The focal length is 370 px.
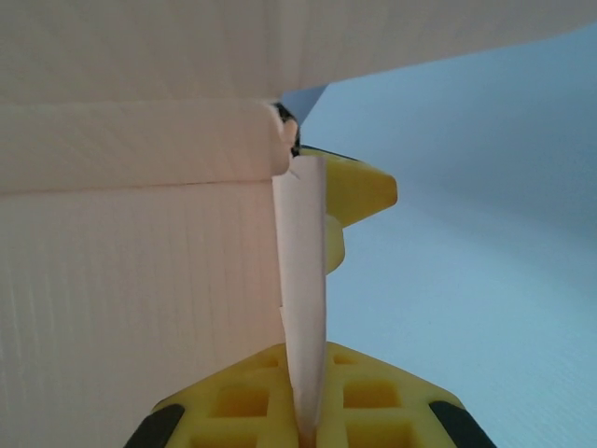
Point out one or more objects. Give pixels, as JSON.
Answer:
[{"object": "paper box", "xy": [139, 280]}]

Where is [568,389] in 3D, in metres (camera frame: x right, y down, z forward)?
(0.157, 0.098, 0.212)

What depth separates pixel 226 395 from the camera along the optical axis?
0.07 metres

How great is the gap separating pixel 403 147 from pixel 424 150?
1.22 inches

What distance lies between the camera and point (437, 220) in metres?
0.33

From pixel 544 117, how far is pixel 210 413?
341 millimetres

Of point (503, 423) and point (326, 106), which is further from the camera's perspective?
point (326, 106)

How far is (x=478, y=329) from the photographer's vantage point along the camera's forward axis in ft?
0.86

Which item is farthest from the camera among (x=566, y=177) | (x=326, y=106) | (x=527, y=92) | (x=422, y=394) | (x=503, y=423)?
(x=326, y=106)

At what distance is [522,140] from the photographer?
0.991 ft

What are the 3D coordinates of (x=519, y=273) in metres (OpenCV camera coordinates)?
(0.156, 0.036, 0.259)

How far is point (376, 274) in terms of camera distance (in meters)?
0.35

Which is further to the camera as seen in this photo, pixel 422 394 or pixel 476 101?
pixel 476 101

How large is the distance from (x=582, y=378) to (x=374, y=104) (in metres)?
0.37

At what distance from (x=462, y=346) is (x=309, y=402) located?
23.8cm

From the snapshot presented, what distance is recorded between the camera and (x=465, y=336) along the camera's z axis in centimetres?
26.6

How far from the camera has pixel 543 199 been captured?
0.27 metres

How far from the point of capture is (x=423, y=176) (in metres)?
0.36
